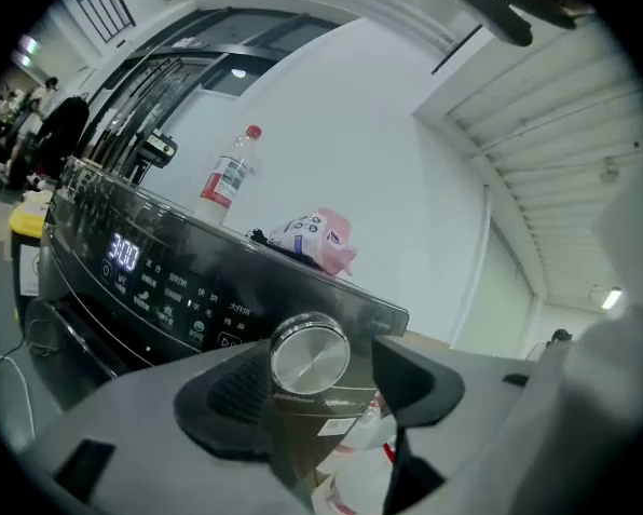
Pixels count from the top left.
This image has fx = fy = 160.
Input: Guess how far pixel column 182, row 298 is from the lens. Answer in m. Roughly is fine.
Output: 0.10
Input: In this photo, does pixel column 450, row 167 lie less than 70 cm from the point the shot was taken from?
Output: No.
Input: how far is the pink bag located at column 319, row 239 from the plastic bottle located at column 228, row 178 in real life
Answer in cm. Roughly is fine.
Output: 23
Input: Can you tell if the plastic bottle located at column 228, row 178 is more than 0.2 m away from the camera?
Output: Yes.
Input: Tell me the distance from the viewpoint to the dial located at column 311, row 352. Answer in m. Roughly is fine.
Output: 0.11
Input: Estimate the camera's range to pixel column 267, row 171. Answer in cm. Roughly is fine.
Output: 84
